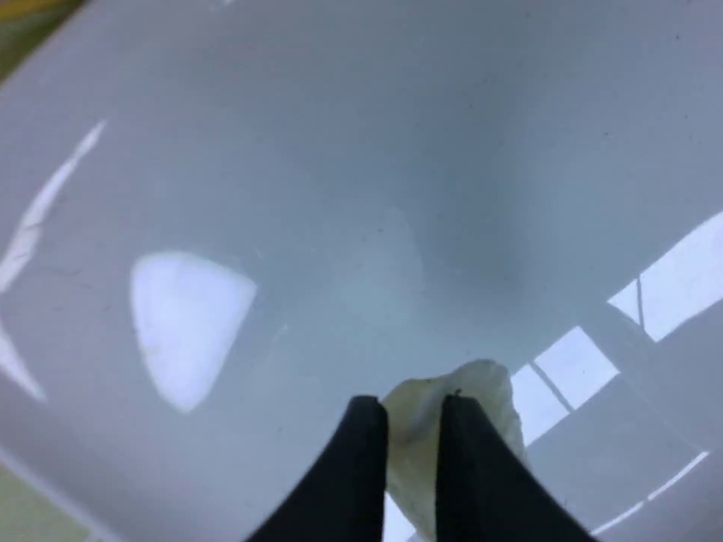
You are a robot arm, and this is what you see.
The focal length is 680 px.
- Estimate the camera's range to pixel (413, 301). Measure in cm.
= 18.1
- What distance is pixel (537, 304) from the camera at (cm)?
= 18.7
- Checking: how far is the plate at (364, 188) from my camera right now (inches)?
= 6.7
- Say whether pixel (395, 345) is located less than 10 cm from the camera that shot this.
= No
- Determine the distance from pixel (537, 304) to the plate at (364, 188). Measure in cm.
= 5.9
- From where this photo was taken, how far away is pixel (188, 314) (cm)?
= 17.2
